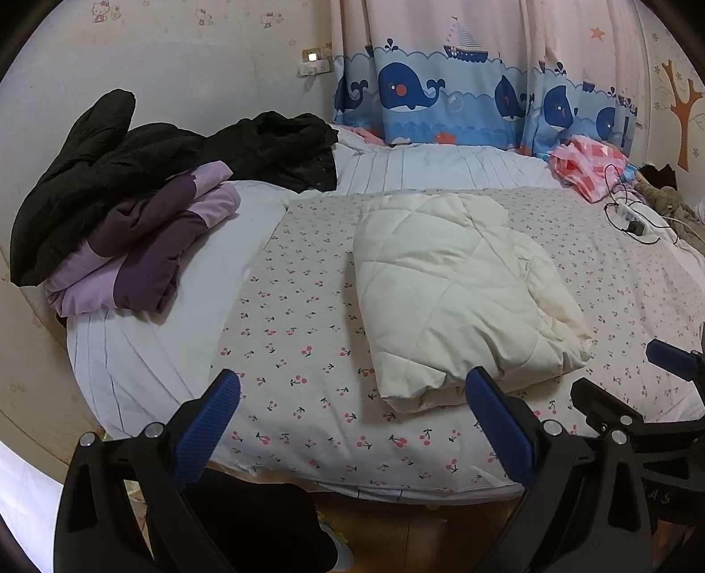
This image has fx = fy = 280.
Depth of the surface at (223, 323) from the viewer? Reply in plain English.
The z-distance from the camera to the surface at (223, 323) is 364 millimetres.
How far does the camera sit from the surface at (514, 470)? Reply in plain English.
Seen from the camera, the surface at (514, 470) lies at a depth of 62 millimetres.
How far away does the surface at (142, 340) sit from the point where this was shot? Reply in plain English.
Relative to the camera, the surface at (142, 340) sits at a depth of 285 millimetres.
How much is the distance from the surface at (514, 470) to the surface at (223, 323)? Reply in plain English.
A string stretched from the surface at (514, 470) to the surface at (223, 323) would measure 384 millimetres.
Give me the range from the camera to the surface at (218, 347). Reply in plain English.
Relative to the camera, the surface at (218, 347) sits at a depth of 337 millimetres.
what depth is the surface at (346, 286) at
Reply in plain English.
The image puts the surface at (346, 286) at a depth of 443 millimetres.
